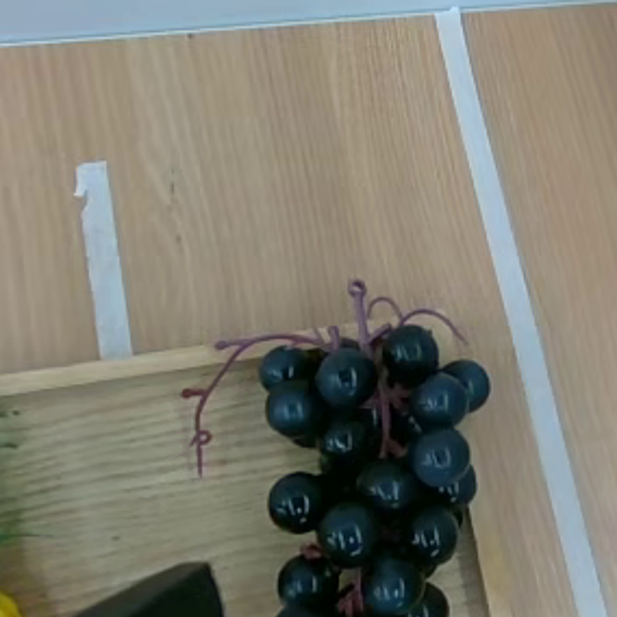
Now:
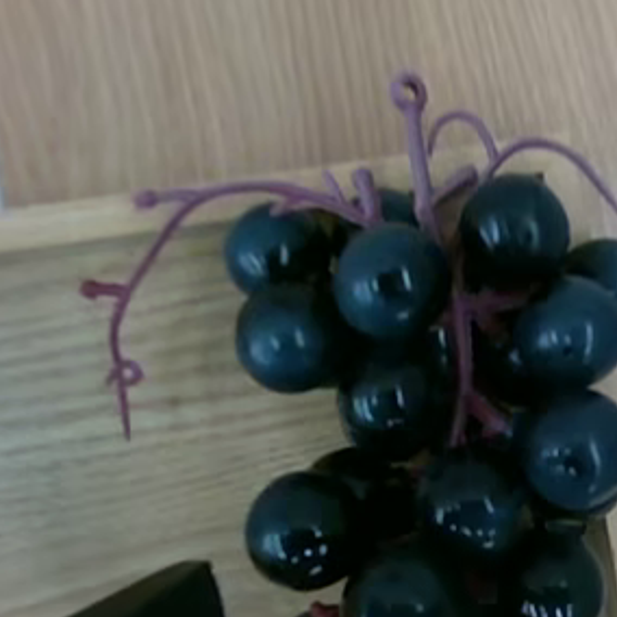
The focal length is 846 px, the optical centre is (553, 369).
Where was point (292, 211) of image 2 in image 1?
[296, 348]
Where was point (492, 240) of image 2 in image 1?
[398, 356]
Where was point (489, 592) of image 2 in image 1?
[395, 531]
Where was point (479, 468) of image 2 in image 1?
[389, 465]
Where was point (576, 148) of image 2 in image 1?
[454, 321]
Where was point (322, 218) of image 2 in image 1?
[311, 353]
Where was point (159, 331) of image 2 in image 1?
[217, 422]
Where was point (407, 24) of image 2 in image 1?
[360, 258]
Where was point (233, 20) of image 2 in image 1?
[265, 259]
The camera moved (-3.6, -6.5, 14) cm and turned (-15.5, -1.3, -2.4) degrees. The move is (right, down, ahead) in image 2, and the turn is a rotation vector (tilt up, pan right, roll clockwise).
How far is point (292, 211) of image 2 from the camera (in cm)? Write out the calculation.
In image 1: (296, 348)
Lens distortion: small
With the camera's turn undone = (296, 348) rotated by (15.5, 1.3, 2.4) degrees = (312, 102)
Parallax in y = 102 - 211 = -109 px
Pixels from centre = 102 - 369 = -267 px
Depth = (focal length × move down - pixels from centre × move ahead) / parallax = (846 × (-6.5) - (-267) × 14) / (-109) = (-5499 - (-3738)) / (-109) = -1761 / (-109) = 16.2 cm
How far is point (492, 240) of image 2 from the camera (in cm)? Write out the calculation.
In image 1: (398, 356)
Lens distortion: small
With the camera's turn undone = (398, 356) rotated by (15.5, 1.3, 2.4) degrees = (417, 114)
Parallax in y = 114 - 240 = -126 px
Pixels from centre = 114 - 369 = -255 px
Depth = (focal length × move down - pixels from centre × move ahead) / parallax = (846 × (-6.5) - (-255) × 14) / (-126) = (-5499 - (-3570)) / (-126) = -1929 / (-126) = 15.3 cm
